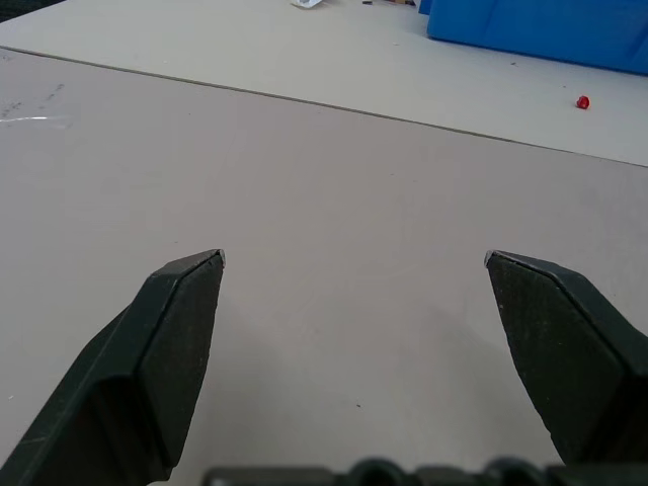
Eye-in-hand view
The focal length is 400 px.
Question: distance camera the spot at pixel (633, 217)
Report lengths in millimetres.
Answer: 184 mm.

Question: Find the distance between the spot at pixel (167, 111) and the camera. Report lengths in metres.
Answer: Its depth is about 0.221 m.

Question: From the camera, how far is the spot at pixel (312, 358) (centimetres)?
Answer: I'd say 11.6 cm.

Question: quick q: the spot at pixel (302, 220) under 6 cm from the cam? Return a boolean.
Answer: false

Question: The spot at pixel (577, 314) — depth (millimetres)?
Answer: Roughly 69 mm from the viewpoint.

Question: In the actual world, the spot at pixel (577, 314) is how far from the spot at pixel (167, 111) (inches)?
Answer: Around 8.6 in, point to point.

